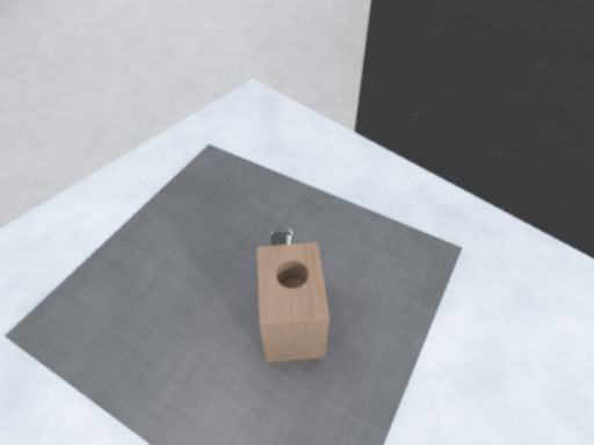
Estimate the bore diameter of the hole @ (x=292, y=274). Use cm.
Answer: 2.4
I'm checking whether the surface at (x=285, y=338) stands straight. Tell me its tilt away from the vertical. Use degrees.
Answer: 0
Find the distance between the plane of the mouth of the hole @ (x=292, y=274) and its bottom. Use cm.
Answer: 2.6
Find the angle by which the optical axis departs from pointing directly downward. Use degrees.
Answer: 38
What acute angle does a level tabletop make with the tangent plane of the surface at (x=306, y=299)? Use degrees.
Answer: 0
